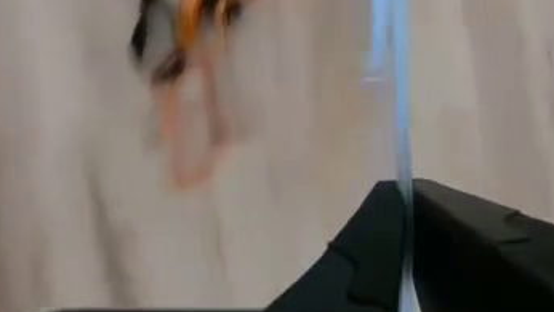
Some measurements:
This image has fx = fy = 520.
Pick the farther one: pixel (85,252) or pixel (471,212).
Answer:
Pixel (85,252) is further.
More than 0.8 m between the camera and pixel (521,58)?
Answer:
No.
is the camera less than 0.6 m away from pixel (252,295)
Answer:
Yes.
